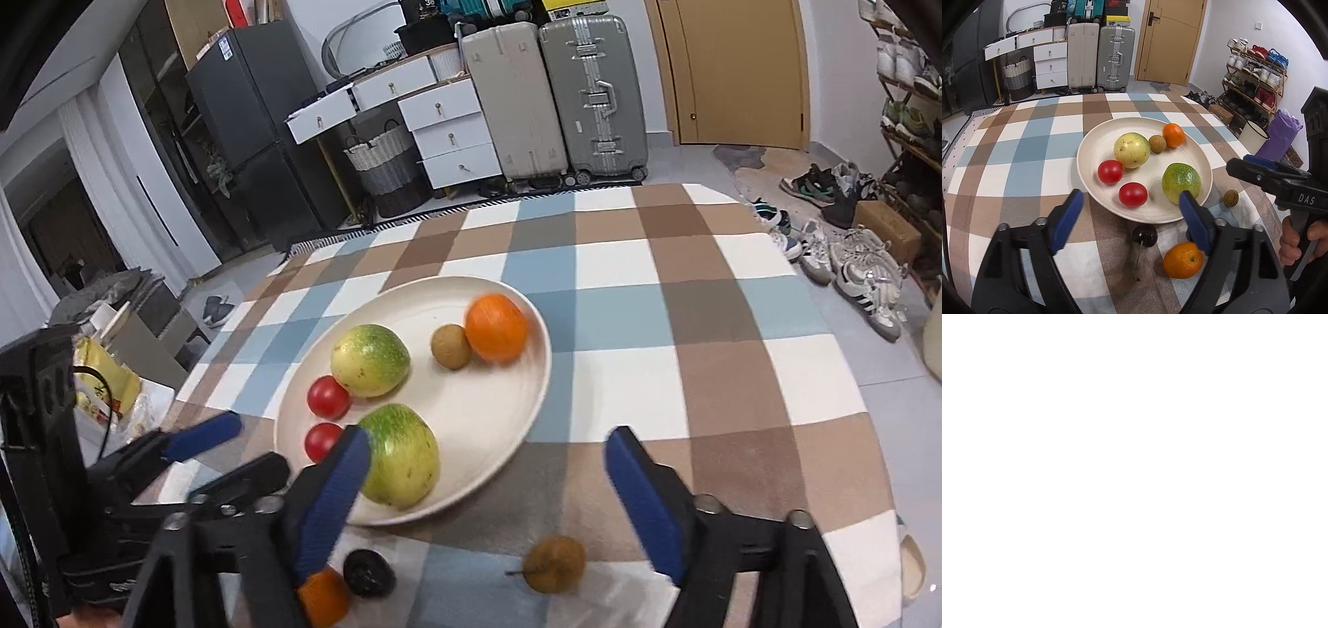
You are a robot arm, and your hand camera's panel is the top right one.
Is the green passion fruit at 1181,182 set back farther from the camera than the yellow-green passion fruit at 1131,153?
No.
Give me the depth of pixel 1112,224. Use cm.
Roughly 15.5 centimeters from the viewpoint.
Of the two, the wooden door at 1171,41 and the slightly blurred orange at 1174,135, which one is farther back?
Looks like the wooden door.
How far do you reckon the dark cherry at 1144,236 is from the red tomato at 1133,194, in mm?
Close to 47 millimeters.
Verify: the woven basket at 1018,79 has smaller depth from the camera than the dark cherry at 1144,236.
No.
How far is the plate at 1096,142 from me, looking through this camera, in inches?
Looks like 9.1 inches.
